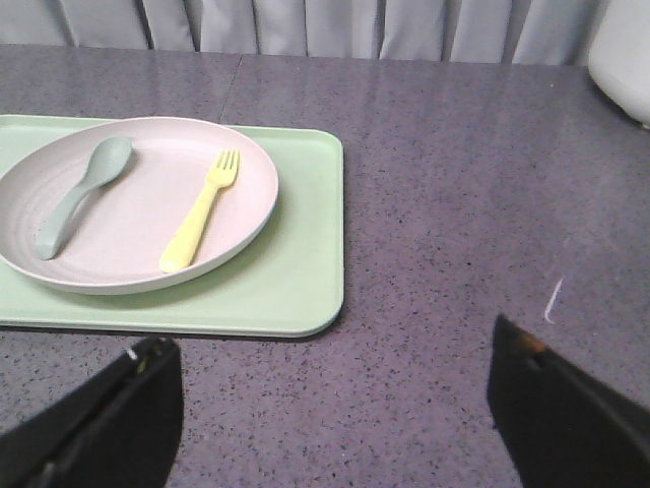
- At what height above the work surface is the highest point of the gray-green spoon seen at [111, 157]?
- 0.019 metres.
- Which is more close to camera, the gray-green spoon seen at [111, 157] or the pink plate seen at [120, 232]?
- The pink plate.
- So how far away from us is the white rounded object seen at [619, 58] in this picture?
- 0.561 metres.
